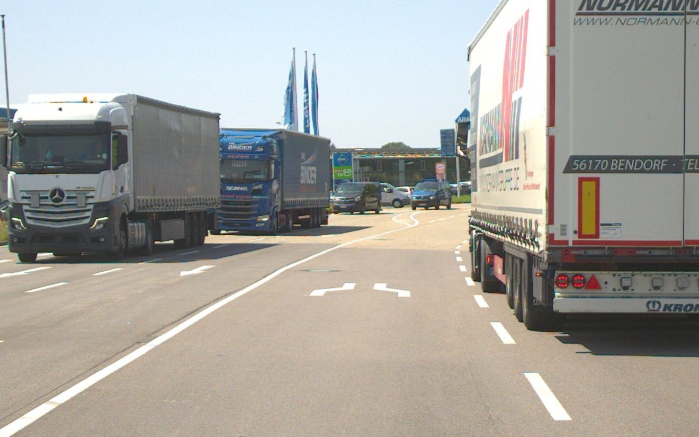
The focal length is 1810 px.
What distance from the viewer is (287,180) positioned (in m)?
67.7

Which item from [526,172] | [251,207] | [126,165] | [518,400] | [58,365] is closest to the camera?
[518,400]

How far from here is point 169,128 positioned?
46404 millimetres

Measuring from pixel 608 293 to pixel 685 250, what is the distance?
81cm

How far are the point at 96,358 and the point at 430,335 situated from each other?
4368mm

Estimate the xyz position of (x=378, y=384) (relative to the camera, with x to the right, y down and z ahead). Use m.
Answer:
(0.23, 1.31, 14.48)

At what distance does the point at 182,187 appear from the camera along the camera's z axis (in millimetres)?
47864

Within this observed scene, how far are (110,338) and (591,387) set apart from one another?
606 centimetres

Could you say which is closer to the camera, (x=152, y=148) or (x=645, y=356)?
(x=645, y=356)

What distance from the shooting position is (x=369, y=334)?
19.5 meters

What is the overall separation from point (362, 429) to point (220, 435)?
916 mm

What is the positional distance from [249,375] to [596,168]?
3674 millimetres

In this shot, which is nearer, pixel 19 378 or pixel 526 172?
pixel 19 378

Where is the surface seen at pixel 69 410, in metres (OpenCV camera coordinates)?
(-1.92, 1.31, 12.47)

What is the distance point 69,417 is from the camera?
39.8 ft

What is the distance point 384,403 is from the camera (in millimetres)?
13278

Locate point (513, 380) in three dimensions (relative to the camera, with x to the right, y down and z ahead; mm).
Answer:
(1332, 1312, 14752)

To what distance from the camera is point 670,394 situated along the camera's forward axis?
44.5ft

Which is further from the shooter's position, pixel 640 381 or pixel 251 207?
pixel 251 207

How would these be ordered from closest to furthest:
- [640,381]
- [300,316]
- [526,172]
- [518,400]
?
1. [518,400]
2. [640,381]
3. [526,172]
4. [300,316]

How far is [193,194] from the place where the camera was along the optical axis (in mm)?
49527

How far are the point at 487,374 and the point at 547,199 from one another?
7.67 feet

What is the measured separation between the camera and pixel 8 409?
41.5 feet
